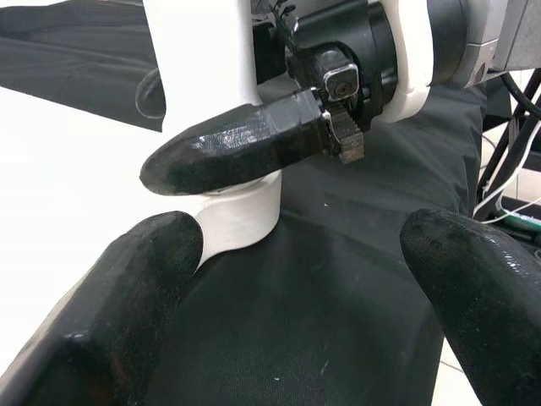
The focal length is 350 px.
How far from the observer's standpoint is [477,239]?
0.07 metres

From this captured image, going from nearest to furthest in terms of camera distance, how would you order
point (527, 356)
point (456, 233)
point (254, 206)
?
point (527, 356) → point (456, 233) → point (254, 206)

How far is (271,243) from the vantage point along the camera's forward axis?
0.18 metres

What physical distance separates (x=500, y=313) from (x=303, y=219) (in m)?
0.13

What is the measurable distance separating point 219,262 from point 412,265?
103 millimetres

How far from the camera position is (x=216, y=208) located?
0.14 m

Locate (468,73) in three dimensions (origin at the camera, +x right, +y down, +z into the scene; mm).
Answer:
(73, -48, 125)

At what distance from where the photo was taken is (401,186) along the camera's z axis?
0.21 m

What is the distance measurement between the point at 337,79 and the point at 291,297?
0.311ft

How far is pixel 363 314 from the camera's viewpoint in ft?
0.48

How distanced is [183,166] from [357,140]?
56mm

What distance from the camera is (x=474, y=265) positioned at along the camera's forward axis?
0.230ft

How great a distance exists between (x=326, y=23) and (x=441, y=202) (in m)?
0.14

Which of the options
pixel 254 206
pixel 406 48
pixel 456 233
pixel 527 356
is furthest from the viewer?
pixel 254 206

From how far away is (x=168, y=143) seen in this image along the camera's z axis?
0.367 ft

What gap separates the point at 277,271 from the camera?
0.17m

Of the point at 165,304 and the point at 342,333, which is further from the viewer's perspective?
the point at 342,333

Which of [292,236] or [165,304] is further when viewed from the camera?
[292,236]

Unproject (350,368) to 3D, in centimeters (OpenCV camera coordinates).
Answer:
(3.1, 6.4, 13.2)

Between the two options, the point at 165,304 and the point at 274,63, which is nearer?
the point at 165,304

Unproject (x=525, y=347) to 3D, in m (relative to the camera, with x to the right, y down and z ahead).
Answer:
(0.043, 0.025, 0.058)

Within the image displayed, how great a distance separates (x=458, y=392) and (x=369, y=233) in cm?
8.0

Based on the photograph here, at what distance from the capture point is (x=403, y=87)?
12.0cm
